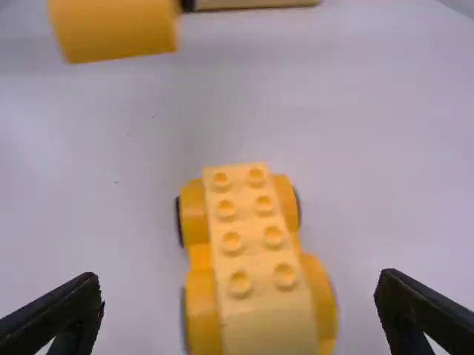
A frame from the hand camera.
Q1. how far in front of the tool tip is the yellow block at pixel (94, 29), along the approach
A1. 1.8cm

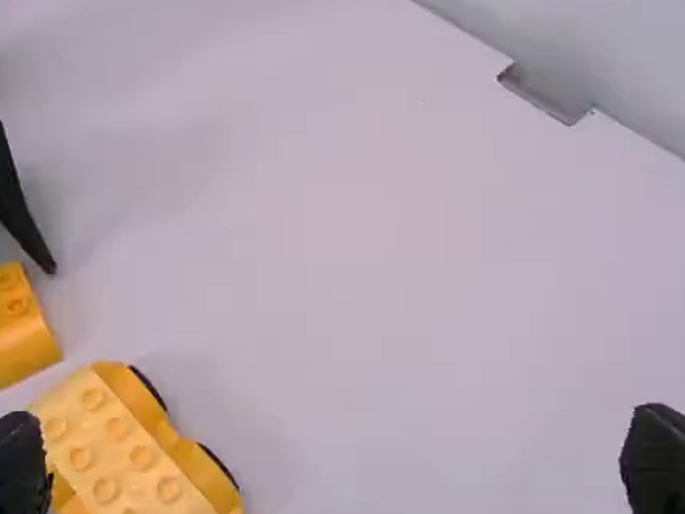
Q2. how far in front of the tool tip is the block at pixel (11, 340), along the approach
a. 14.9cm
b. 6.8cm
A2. a

